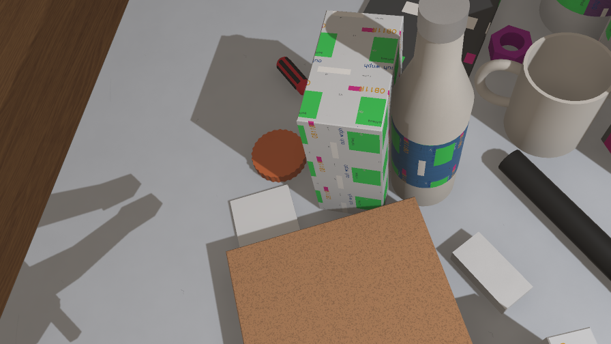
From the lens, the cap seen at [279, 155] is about 55cm away.
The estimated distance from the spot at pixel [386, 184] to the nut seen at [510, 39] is 23cm.
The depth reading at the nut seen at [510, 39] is 58cm.
